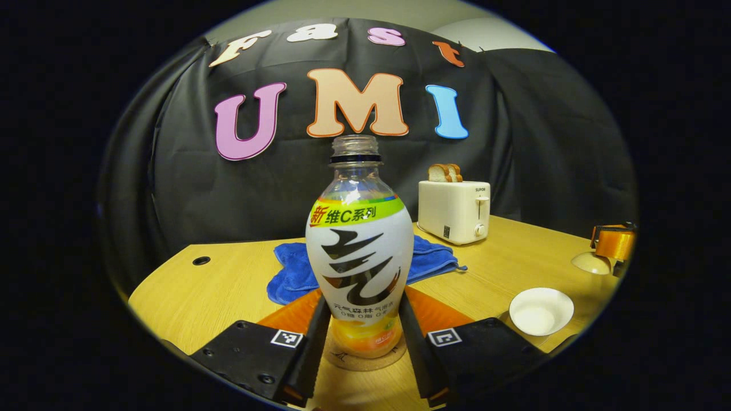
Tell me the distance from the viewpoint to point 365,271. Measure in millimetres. Roughly 88mm from the viewpoint.
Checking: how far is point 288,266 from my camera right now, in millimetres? 306mm, roughly.
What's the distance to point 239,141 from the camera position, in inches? About 21.8in from the camera.
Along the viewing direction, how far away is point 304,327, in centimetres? Approximately 8.0cm.
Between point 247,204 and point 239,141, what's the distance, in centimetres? My estimate is 29.1cm.
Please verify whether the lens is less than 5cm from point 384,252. no
